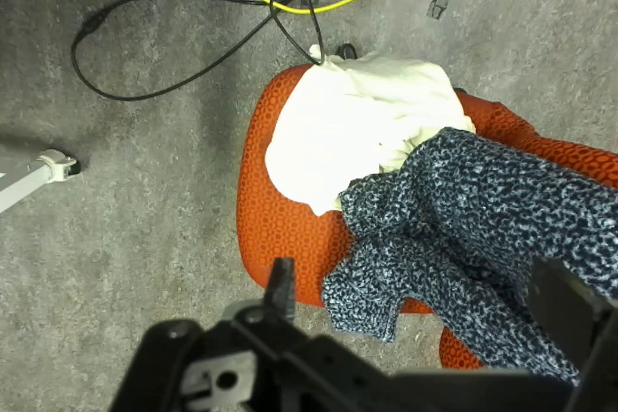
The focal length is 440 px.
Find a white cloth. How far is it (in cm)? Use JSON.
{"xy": [373, 103], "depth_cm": 72.4}
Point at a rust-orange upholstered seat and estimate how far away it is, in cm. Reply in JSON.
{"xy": [280, 228], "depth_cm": 91.2}
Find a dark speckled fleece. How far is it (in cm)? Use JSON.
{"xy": [481, 208], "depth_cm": 57.8}
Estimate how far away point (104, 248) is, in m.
1.38
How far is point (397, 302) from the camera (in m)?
0.91
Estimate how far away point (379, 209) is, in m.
0.76
